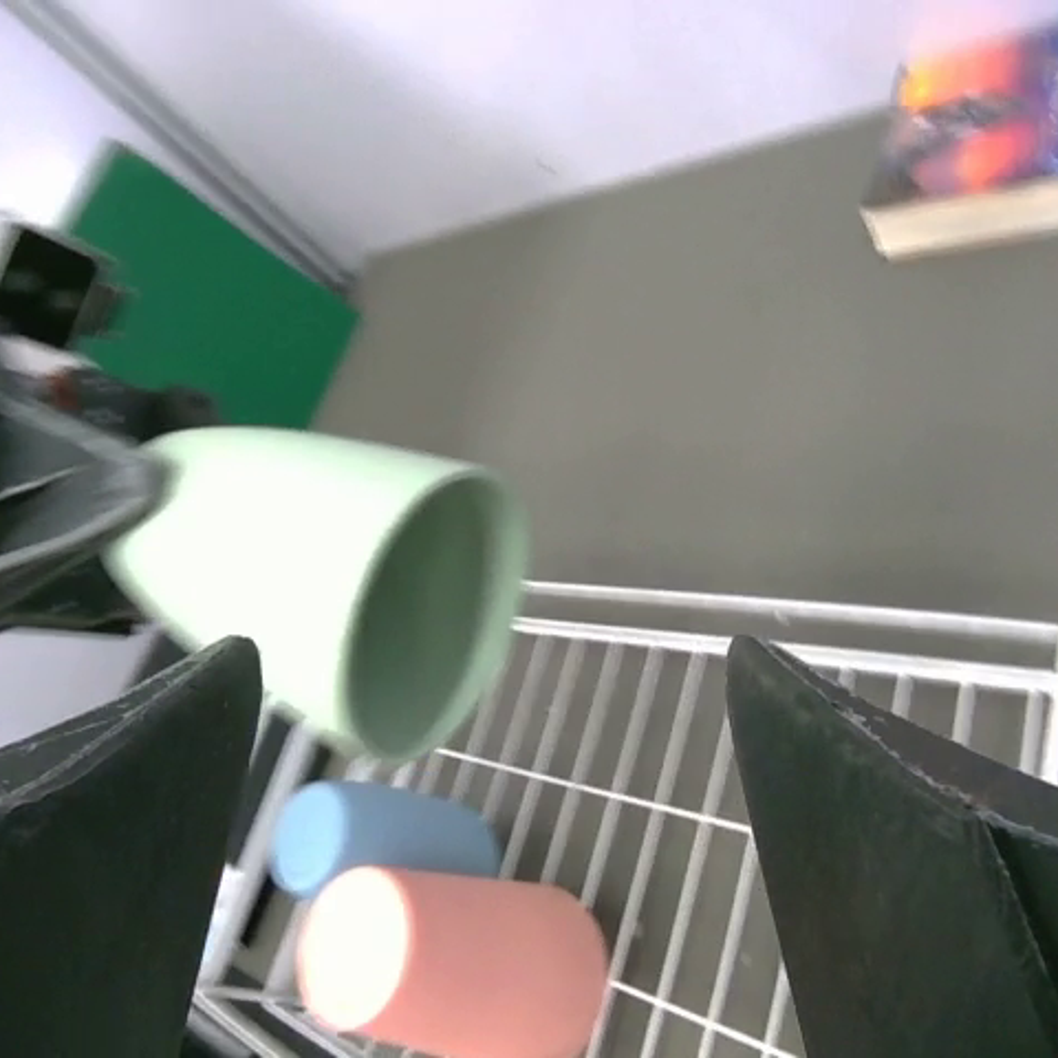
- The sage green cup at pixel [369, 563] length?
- 10.6 centimeters
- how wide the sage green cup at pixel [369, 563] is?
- 6.8 centimeters
